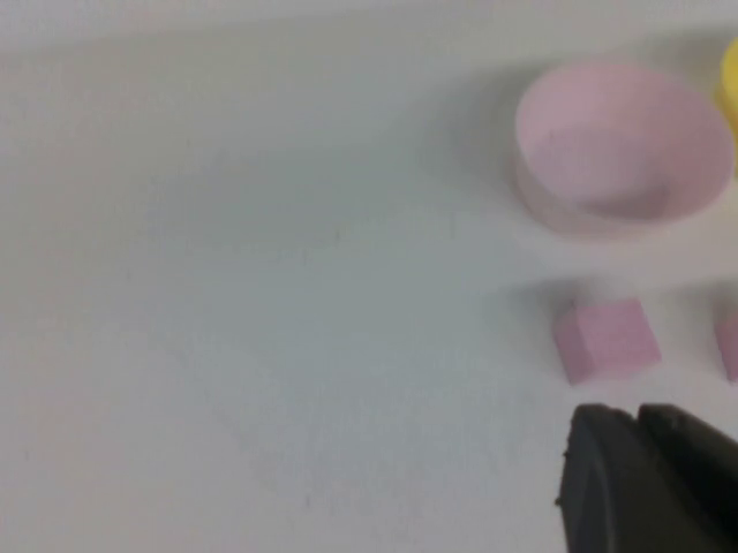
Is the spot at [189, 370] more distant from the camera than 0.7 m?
nope
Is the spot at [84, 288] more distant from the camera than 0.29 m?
yep
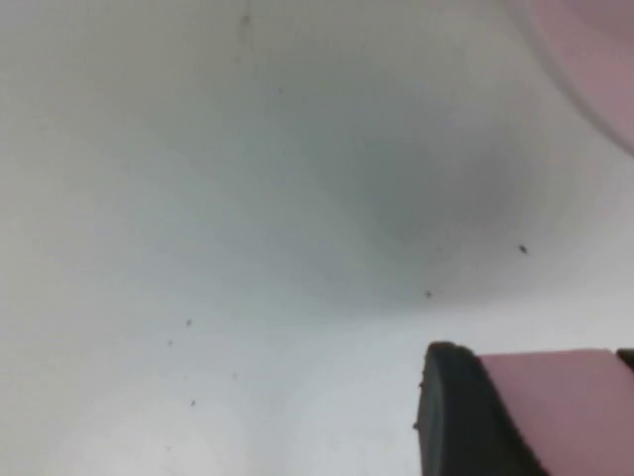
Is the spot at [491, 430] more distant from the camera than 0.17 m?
nope
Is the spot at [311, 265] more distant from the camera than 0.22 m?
nope
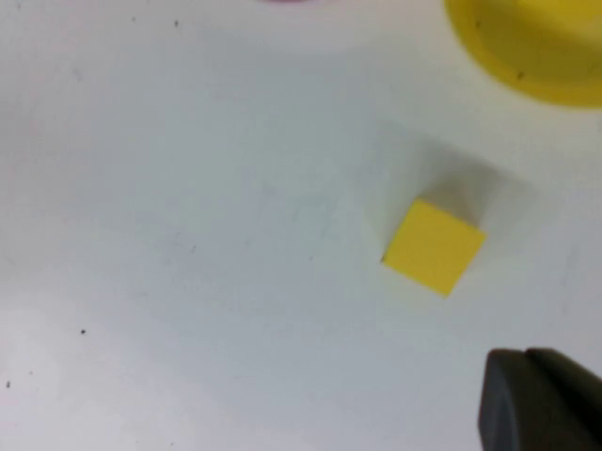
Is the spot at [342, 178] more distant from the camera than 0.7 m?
nope
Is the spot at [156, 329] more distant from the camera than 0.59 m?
nope
